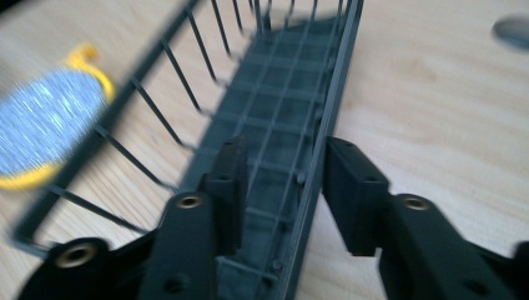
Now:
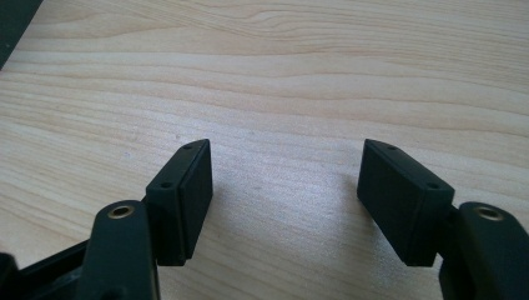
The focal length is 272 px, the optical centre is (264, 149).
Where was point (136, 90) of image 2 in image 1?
out of view
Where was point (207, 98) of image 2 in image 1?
out of view
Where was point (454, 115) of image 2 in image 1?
out of view
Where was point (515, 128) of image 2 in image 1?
out of view
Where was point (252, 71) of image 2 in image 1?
out of view
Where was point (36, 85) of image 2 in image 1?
out of view
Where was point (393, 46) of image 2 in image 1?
out of view
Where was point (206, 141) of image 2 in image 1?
on the gripper
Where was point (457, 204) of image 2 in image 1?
on the gripper
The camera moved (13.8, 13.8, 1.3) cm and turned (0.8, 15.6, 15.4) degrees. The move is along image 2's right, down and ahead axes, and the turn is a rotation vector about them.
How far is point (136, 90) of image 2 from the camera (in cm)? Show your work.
Match in image 1: out of view, so can't triangulate
Depth by eye ≈ 13.4 cm
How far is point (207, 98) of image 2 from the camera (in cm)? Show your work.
Match in image 1: out of view, so can't triangulate
Depth by eye ≈ 13.0 cm
